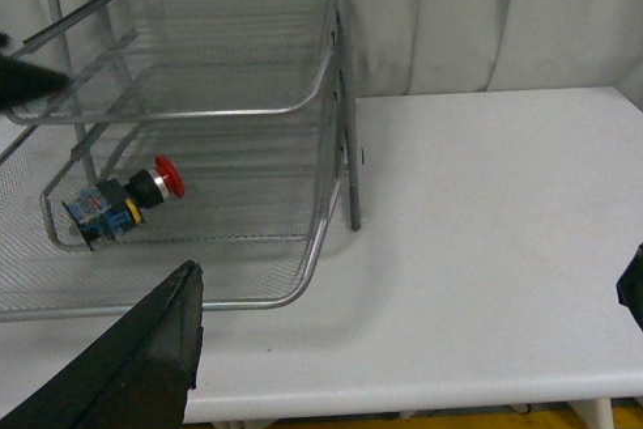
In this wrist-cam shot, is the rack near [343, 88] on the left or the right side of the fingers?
left
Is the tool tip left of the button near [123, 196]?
no
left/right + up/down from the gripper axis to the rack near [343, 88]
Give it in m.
0.018 left and 0.125 down
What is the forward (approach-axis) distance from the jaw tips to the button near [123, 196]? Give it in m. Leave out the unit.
0.233
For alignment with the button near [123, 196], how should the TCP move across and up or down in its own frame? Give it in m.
0.176 left and 0.152 down
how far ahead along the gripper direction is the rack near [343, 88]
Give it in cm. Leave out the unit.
36.8
